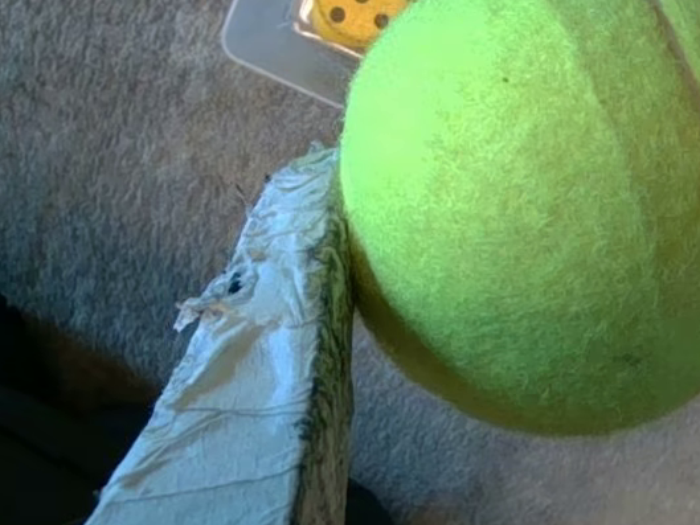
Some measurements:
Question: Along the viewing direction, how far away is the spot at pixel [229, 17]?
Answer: 475 mm

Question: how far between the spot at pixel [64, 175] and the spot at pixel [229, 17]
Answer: 139 mm

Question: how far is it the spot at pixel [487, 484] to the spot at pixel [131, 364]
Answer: 241 mm

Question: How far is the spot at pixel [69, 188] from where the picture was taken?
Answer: 528 mm

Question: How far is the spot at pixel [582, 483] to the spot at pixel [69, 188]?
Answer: 370 mm

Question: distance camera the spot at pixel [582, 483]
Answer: 547 mm

